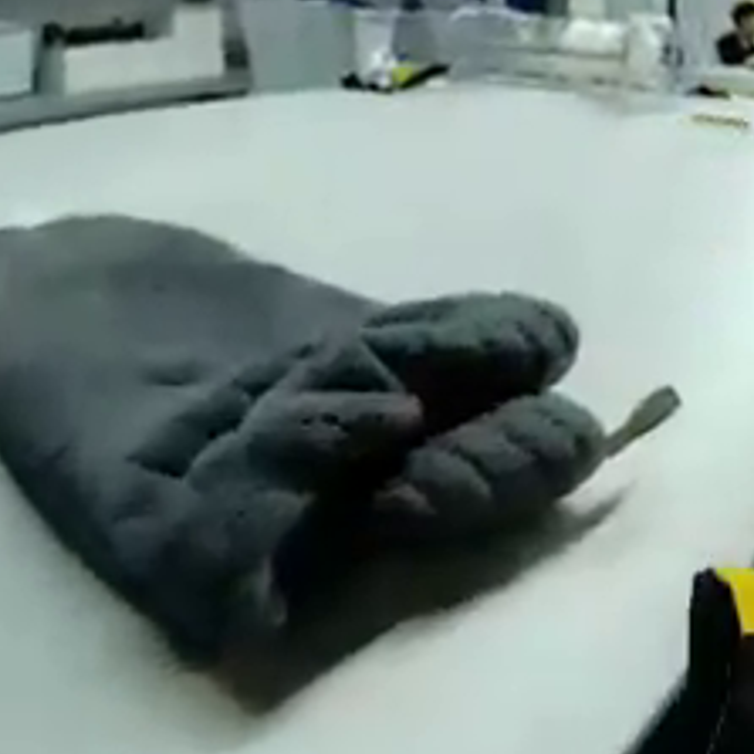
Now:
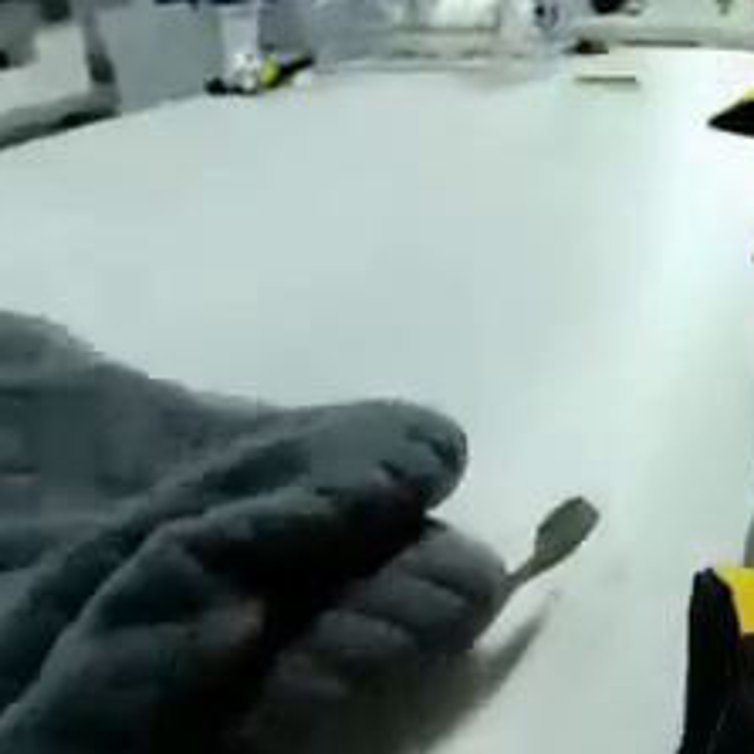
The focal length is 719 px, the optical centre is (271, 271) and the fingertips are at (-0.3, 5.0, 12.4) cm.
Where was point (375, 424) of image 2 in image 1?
[507, 303]
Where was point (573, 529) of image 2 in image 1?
[660, 409]
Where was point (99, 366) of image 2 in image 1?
[251, 263]
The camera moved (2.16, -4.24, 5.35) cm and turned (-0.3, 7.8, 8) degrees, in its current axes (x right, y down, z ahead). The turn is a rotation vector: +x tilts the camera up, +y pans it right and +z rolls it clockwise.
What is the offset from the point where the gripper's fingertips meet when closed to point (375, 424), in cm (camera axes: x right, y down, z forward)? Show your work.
In image 1: (507, 303)
Lens distortion: small
With the camera's turn undone = (507, 303) rotated by (0.3, -7.8, -8) degrees = (405, 273)
Disparity in y = 273 - 424 = -151 px
Pixels from centre = 273 - 271 = 2 px
Depth = (focal length * move down - pixels from centre * move ahead) / disparity = (719 * (-4.24) - 2 * 5.35) / (-151) = (-3048.56 - 10.7) / (-151) = -3059.26 / (-151) = 20.3 cm
Right of the camera = (x - centre x) * depth / focal length = (375 - 271) * 20.3 / 719 = 2.9 cm
Down from the camera = (y - centre y) * depth / focal length = (424 - 271) * 20.3 / 719 = 4.3 cm
From the fingertips = (right, down, depth) - fingertips = (2.9, 4.3, 20.3) - (-0.3, 5.0, 12.4) = (3.2, -0.7, 7.9) cm
Between the fingers? no
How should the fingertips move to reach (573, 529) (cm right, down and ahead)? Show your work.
In image 1: (660, 409)
Lens distortion: too large to triangulate
Estimated depth ≈ 17.7 cm
Right of the camera ≈ 8.3 cm
Down from the camera ≈ 7.1 cm
From the fingertips = (right, down, depth) - fingertips = (8.3, 7.1, 17.7) - (-0.3, 5.0, 12.4) = (8.6, 2.1, 5.3) cm
Between the fingers? no
